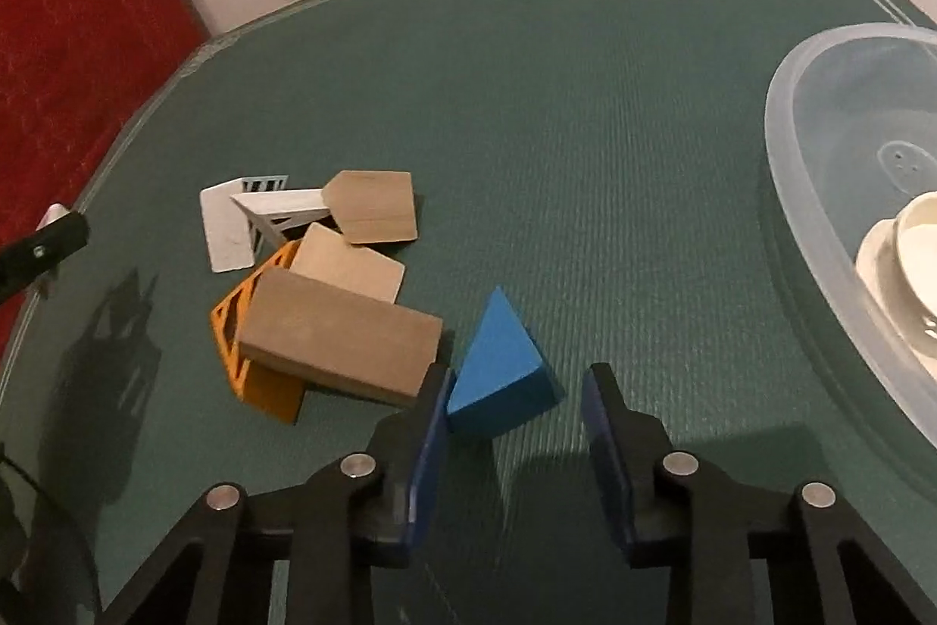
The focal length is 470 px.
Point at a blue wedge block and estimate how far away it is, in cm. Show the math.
Location: (498, 370)
Opposite edges: (450, 393), (534, 342)
Size in the image = sqrt((534 - 450)^2 + (393 - 342)^2) = 98 px
Real size: about 2.4 cm
Distance from the camera = focal length * real size / size in the image = 470 * 2.4 / 98 = 11.5 cm
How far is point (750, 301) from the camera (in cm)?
13.4
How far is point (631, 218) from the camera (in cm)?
16.3
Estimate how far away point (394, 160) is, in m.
0.212
